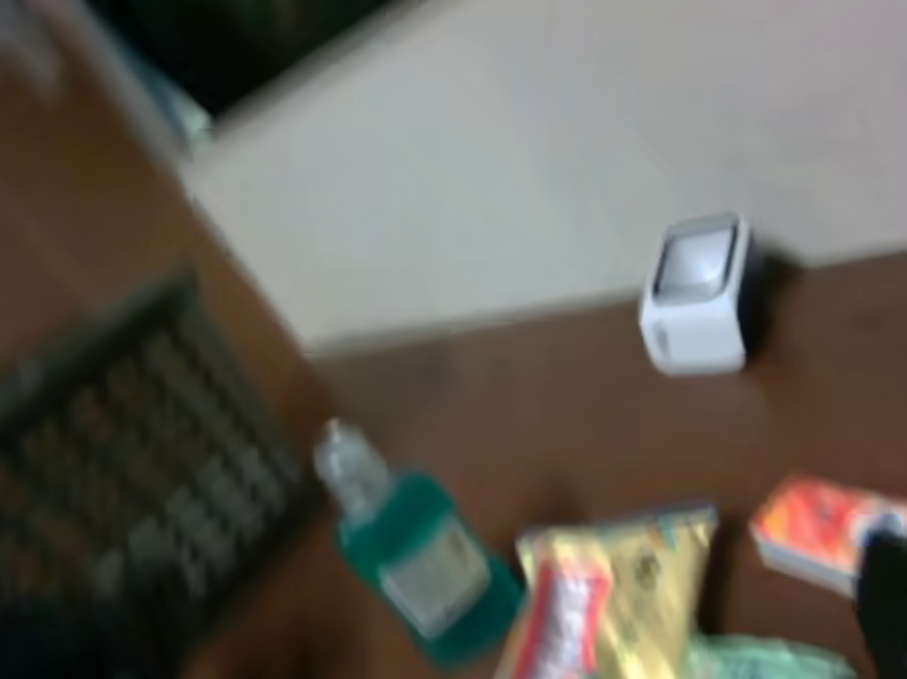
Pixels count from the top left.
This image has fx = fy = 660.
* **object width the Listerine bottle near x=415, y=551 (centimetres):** 6.7
